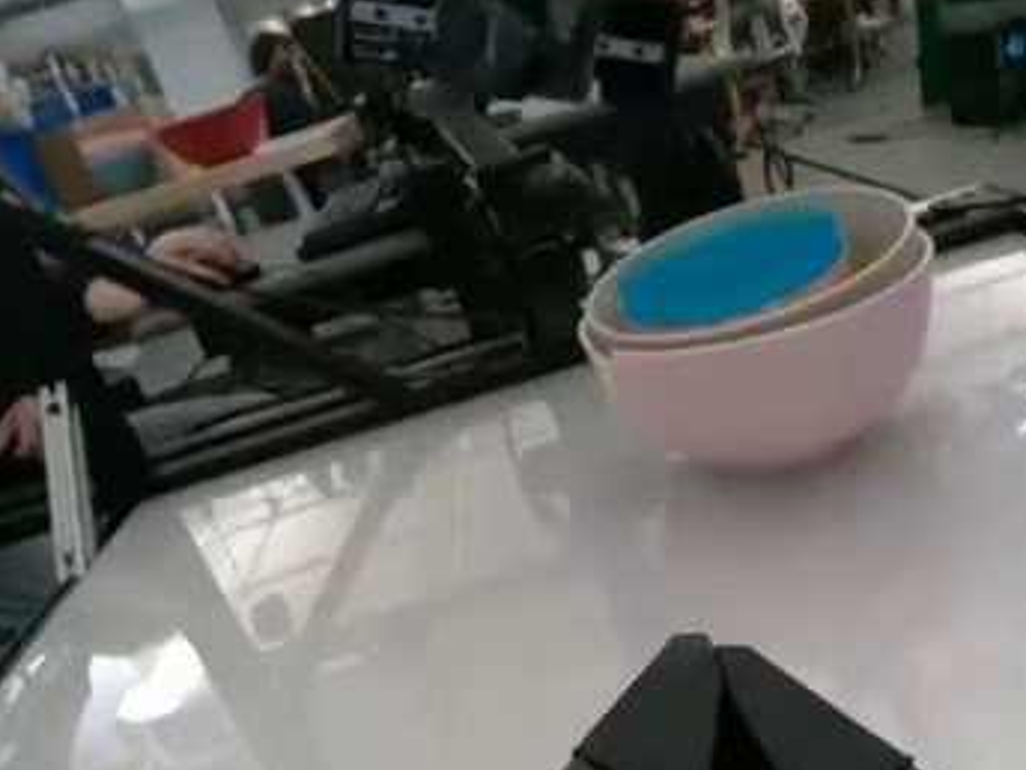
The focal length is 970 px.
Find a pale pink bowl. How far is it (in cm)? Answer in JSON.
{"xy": [753, 377], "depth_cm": 42.7}
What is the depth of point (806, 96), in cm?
432.1
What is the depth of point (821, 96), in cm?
433.1
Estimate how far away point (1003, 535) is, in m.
0.392
